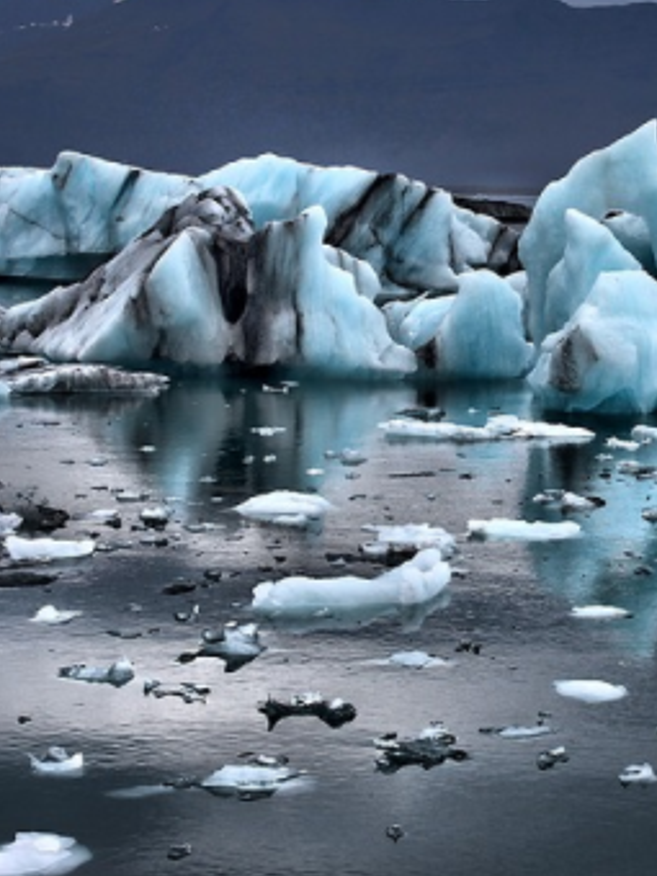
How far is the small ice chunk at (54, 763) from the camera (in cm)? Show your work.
Edge pixels: (29, 762), (86, 762)
True size: about 27.8 cm
Apparent size = 86 - 29 = 57 px
Focal length: about 1810 px
Depth = focal length * true size / apparent size = 1810 * 27.8 / 57 = 882.8 cm
